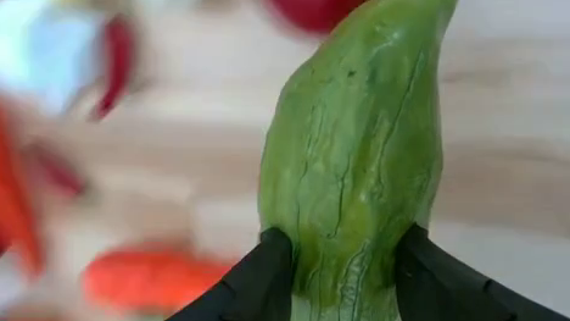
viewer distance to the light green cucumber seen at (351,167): 8.6cm
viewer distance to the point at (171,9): 22.8cm
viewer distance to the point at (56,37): 20.6cm
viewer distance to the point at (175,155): 25.3cm
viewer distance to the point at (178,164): 25.3cm
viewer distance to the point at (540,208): 16.4cm
